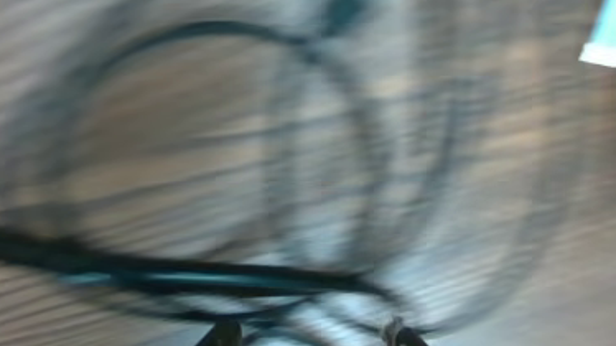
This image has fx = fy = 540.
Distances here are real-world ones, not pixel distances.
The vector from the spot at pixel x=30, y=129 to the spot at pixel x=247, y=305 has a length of 4.1 inches.
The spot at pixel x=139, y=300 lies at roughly 8.3 inches from the camera.
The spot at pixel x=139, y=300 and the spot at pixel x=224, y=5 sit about 4.6 inches from each other.
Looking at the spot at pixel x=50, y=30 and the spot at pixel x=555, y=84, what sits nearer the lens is the spot at pixel x=50, y=30.
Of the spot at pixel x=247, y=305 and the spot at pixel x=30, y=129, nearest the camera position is the spot at pixel x=30, y=129.
